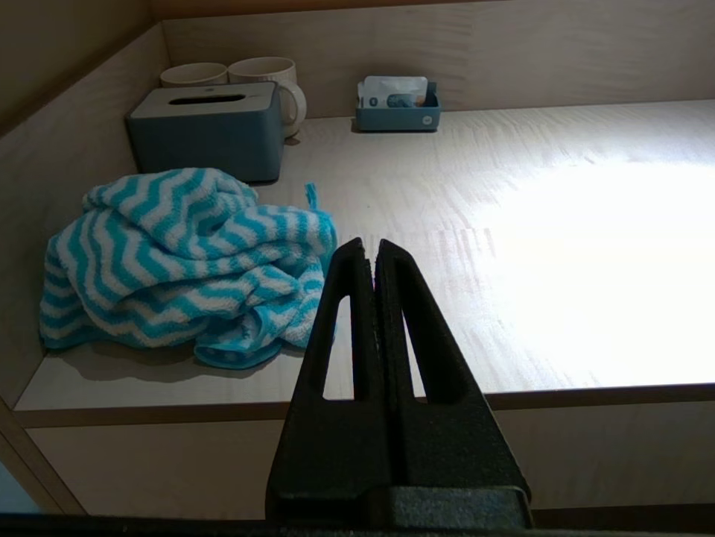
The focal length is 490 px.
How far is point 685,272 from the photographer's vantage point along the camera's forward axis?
1.413 ft

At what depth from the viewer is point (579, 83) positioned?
73.7 centimetres

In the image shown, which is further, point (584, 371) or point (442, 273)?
point (442, 273)

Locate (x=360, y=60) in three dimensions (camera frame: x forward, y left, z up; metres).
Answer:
(0.691, -0.004, 0.296)

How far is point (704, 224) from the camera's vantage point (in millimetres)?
491

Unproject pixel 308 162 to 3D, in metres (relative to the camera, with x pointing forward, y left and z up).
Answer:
(0.619, 0.063, 0.136)

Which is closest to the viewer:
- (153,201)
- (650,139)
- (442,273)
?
(153,201)

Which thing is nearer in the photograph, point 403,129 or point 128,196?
point 128,196

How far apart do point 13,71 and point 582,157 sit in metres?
0.600

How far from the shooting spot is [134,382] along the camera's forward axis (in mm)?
332

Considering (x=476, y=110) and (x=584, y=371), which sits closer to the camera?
(x=584, y=371)

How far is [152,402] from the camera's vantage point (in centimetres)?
32.0

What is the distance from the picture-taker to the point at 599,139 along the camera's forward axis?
653mm

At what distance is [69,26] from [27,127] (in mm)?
156

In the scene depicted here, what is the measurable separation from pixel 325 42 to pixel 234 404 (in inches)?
21.28

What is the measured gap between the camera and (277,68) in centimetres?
65.9

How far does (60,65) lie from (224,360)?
0.315 meters

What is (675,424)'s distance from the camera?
0.357 metres

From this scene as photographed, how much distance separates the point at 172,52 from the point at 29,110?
35.0cm

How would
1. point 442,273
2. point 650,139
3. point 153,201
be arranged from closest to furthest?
point 153,201, point 442,273, point 650,139

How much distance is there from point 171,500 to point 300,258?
233 mm

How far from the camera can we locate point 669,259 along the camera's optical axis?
0.444m

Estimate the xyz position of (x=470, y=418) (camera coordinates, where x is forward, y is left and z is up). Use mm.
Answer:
(83, -19, -25)
